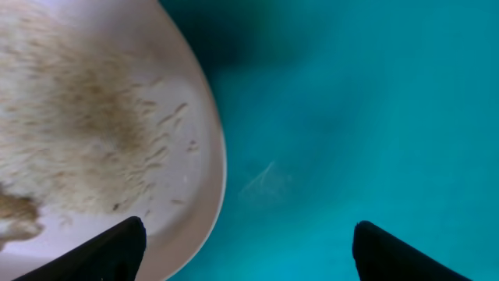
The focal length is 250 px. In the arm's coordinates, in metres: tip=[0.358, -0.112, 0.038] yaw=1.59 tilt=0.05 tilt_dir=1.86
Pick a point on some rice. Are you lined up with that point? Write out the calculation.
Rice: pixel (83, 144)
Going straight down, the gripper lands at: (244, 172)
Gap right in the picture ≈ -0.072 m
Gap up in the picture ≈ 0.021 m
Picture right, in the arm's axes = (cos(yaw), sin(yaw)) = (cos(1.59), sin(1.59)) = (-0.019, 1.000)
Picture up, in the arm's axes = (-sin(yaw), cos(yaw)) = (-1.000, -0.019)
Move = gap right * picture right + gap up * picture up = -0.072 * (-0.019, 1.000) + 0.021 * (-1.000, -0.019) = (-0.020, -0.072) m
Target = tip + move = (0.358, -0.112) + (-0.020, -0.072) = (0.338, -0.184) m
Distance to move = sqrt((-0.020)^2 + (-0.072)^2) = 0.075 m
Lined up (within 0.02 m)? 0.075 >= 0.02, so no
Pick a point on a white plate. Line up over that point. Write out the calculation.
White plate: pixel (129, 22)
Going straight down, the gripper lands at: (244, 172)
Gap right in the picture ≈ -0.044 m
Gap up in the picture ≈ 0.070 m
Picture right, in the arm's axes = (cos(yaw), sin(yaw)) = (cos(1.59), sin(1.59)) = (-0.019, 1.000)
Picture up, in the arm's axes = (-sin(yaw), cos(yaw)) = (-1.000, -0.019)
Move = gap right * picture right + gap up * picture up = -0.044 * (-0.019, 1.000) + 0.070 * (-1.000, -0.019) = (-0.069, -0.045) m
Target = tip + move = (0.358, -0.112) + (-0.069, -0.045) = (0.289, -0.157) m
Distance to move = sqrt((-0.069)^2 + (-0.045)^2) = 0.082 m
Lined up before the move (within 0.02 m)? 0.082 >= 0.02, so no
